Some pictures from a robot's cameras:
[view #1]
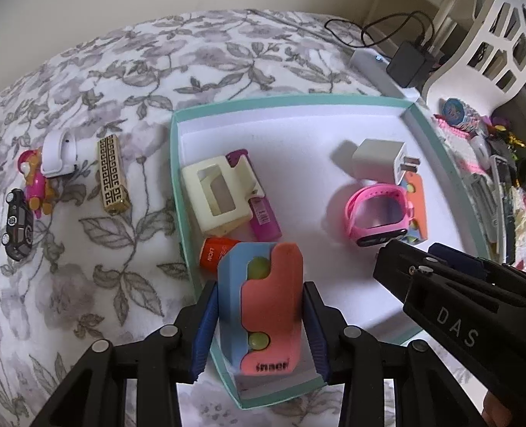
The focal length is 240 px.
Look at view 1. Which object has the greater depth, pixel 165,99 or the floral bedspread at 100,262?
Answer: Pixel 165,99
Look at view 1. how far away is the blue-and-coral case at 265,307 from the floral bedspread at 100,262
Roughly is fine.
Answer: ~144 mm
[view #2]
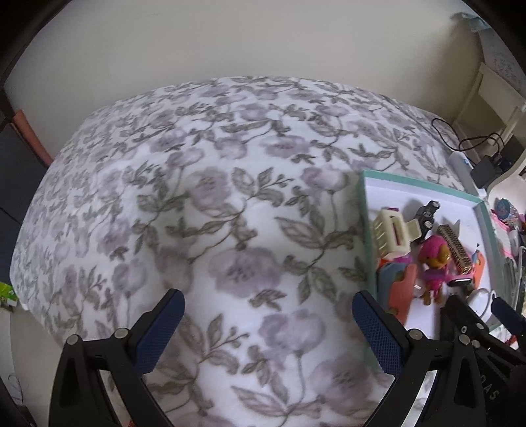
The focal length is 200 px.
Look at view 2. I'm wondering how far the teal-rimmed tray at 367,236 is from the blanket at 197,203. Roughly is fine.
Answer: ~209 mm
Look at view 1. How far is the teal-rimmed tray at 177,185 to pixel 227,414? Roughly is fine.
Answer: ~175 mm
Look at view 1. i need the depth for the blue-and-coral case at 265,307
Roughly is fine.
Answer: ~102 mm
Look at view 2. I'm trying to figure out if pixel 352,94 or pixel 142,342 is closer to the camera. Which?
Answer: Pixel 142,342
